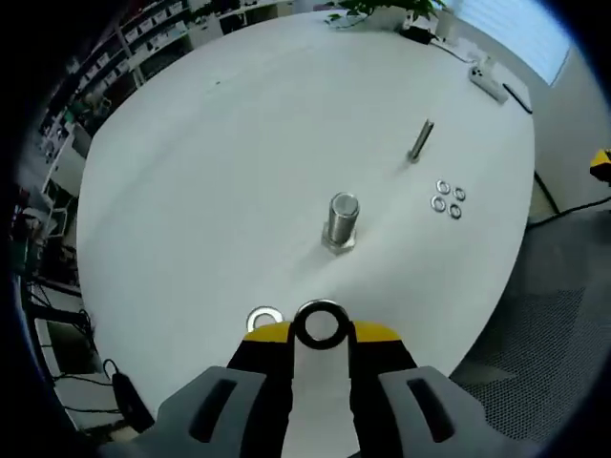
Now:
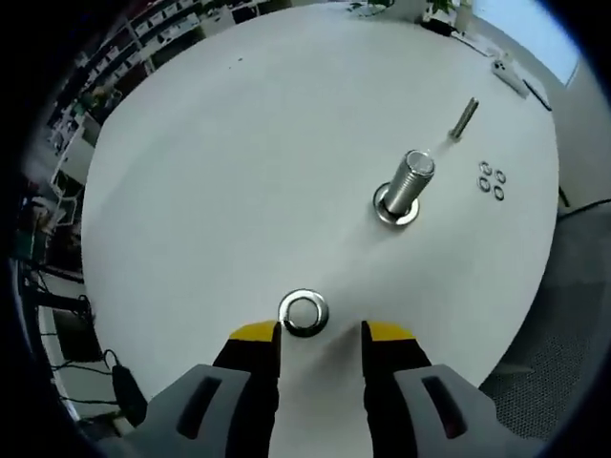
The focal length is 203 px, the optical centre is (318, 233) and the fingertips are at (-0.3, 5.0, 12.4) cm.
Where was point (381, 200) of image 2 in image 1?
[327, 231]
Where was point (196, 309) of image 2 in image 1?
[185, 322]
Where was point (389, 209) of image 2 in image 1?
[332, 238]
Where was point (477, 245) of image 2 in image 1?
[426, 264]
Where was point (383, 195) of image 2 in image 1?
[328, 225]
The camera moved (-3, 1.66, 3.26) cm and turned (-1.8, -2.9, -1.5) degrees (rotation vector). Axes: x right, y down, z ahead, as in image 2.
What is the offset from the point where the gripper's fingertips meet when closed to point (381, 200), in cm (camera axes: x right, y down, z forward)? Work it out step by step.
Match in image 1: (327, 231)
Lens distortion: small
With the camera's turn undone = (327, 231) rotated by (1.8, 2.9, 1.5) degrees = (337, 225)
Parallax in x = 337 − 381 = -44 px
Pixels from centre = 337 − 318 = 19 px
Depth = (focal length × move right − pixels from centre × move ahead) / parallax = (203 × (-3) − 19 × 3.26) / (-44) = (-609 − 61.94) / (-44) = -670.94 / (-44) = 15.2 cm
Right of the camera ≈ 4.9 cm
Down from the camera ≈ -2.6 cm
From the fingertips = (right, down, depth) − fingertips = (4.9, -2.6, 15.2) − (-0.3, 5.0, 12.4) = (5.2, -7.6, 2.8) cm
Would closing now pinch that exact spot? no
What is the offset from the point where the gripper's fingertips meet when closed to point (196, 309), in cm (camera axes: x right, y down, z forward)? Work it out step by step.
Match in image 1: (185, 322)
Lens distortion: too large to triangulate
Depth by eye ≈ 14.5 cm
Right of the camera ≈ -10.7 cm
Down from the camera ≈ 6.6 cm
From the fingertips = (right, down, depth) − fingertips = (-10.7, 6.6, 14.5) − (-0.3, 5.0, 12.4) = (-10.4, 1.6, 2.1) cm
Would closing now pinch that exact spot? no
